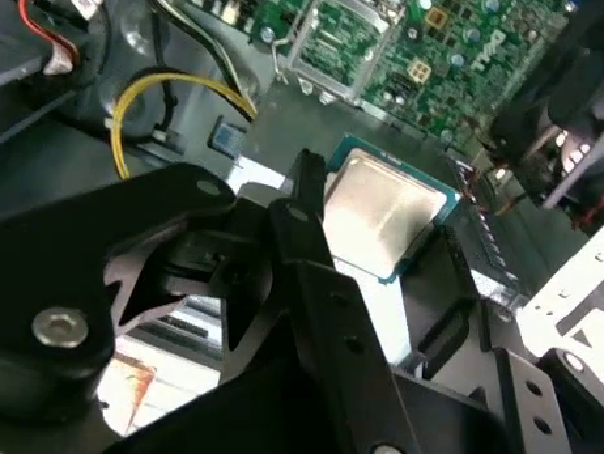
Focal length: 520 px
From the camera, how far is point <398, 165>? (in cm) Just the number.
13.9
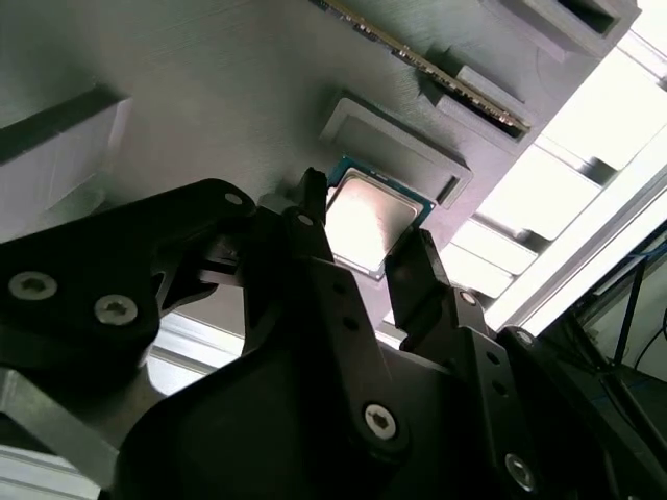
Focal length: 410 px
From the camera, how far is point <372, 31>? (in cm) Just the number.
11.8
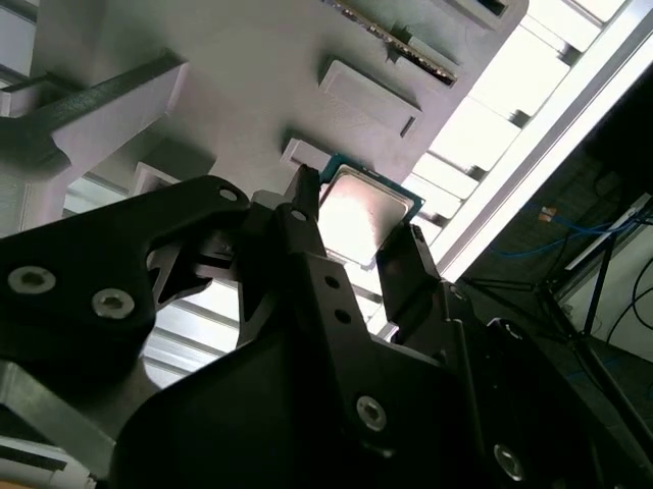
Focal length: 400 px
From the camera, how far is point <598, 346>? (in cm) Just the number.
141.4
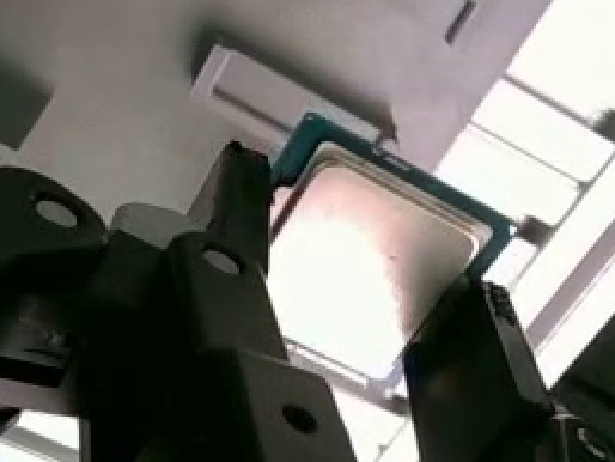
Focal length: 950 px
From the camera, how far is point <539, 27>? (in cm) Just the number.
27.5
